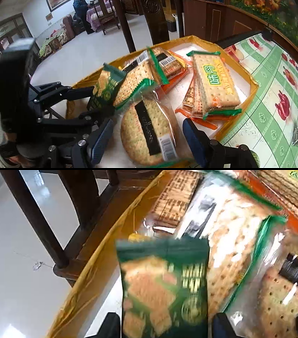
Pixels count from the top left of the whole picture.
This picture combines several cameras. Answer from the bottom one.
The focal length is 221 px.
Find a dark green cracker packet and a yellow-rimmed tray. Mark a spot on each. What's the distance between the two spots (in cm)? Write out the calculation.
Dark green cracker packet: pixel (165, 312), depth ≈ 11.3 cm
Yellow-rimmed tray: pixel (67, 312), depth ≈ 11.3 cm
Offset across the image ≈ 5.5 cm
Depth offset = 11.3 − 11.3 = 0.0 cm
Straight-line distance = √(offset across the image² + depth offset²) = √(5.5² + 0.0²) = 5.5 cm
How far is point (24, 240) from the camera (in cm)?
129.0
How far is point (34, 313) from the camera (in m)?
0.960
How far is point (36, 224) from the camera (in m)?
0.400
